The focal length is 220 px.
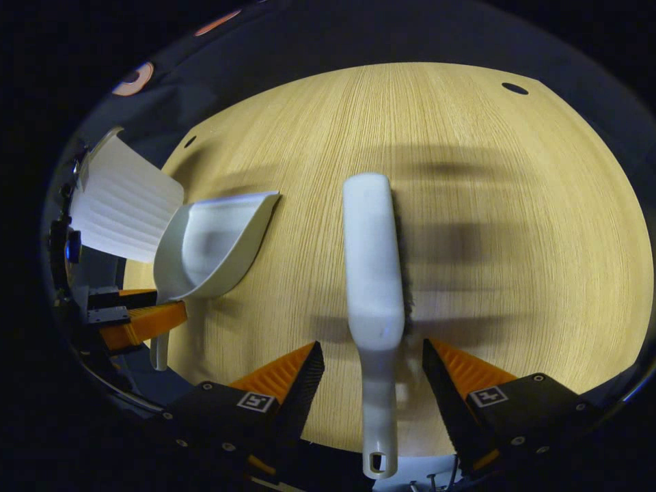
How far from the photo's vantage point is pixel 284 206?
0.721ft

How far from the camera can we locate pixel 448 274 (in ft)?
0.48

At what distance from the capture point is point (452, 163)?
168 millimetres

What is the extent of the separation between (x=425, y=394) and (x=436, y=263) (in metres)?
0.13

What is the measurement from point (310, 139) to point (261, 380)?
0.885ft

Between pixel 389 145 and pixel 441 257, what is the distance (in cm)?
13.8

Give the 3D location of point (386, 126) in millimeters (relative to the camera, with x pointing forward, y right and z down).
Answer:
(207, 60, -155)

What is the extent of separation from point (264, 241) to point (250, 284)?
51 millimetres

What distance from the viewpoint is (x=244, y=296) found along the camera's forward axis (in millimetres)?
211

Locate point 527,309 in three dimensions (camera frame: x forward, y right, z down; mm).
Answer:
(111, 153, 58)

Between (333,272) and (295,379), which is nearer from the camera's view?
(295,379)

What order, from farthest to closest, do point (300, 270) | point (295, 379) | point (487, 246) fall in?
point (300, 270), point (487, 246), point (295, 379)

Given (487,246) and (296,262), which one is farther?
(296,262)

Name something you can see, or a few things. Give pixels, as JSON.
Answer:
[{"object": "broom", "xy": [374, 274]}]

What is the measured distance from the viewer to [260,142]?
0.28m

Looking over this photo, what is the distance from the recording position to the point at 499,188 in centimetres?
14.5

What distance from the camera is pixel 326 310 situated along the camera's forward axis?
17.4 cm

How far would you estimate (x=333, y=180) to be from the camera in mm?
208
